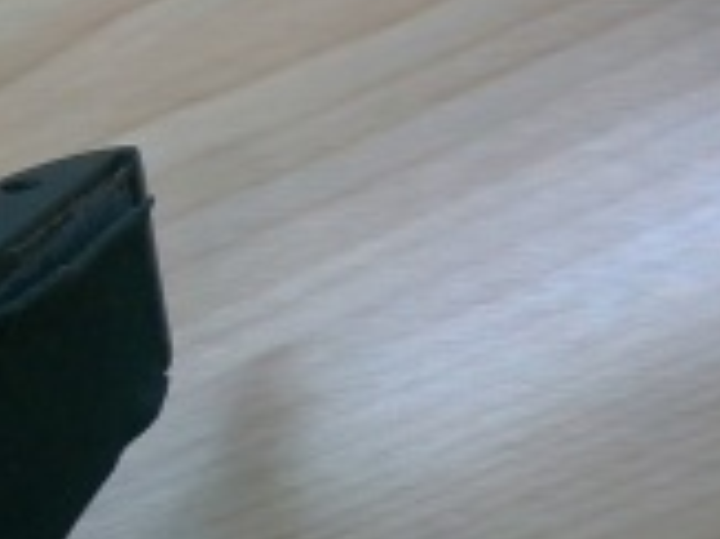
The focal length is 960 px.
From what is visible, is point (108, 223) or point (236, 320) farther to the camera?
point (236, 320)

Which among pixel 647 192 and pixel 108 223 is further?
pixel 647 192

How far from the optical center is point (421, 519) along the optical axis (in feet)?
0.37

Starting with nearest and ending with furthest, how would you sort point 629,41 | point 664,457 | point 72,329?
1. point 72,329
2. point 664,457
3. point 629,41

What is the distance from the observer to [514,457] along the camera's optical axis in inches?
4.48

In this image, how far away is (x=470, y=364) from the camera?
11.8cm

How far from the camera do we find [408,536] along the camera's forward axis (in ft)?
0.37

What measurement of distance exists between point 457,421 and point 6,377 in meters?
0.06

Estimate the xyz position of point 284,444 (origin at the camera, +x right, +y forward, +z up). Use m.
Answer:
(-0.008, 0.119, -0.020)

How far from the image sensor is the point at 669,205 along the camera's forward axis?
0.12 metres

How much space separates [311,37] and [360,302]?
4.1 centimetres

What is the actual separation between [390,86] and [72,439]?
70 mm

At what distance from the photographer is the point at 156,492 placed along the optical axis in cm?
11.9

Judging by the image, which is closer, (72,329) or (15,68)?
(72,329)

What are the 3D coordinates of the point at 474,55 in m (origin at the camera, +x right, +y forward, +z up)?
(0.016, 0.134, 0.030)

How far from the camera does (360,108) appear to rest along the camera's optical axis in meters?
0.13

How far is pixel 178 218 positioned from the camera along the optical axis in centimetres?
13.2

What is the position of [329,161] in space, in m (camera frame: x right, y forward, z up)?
(-0.004, 0.132, 0.015)

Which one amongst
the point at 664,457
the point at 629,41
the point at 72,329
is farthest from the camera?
the point at 629,41

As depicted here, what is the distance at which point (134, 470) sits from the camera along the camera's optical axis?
0.395 ft

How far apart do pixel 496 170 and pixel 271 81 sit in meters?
0.03

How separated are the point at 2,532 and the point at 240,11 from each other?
8.7 centimetres

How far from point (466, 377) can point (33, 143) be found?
0.218 ft
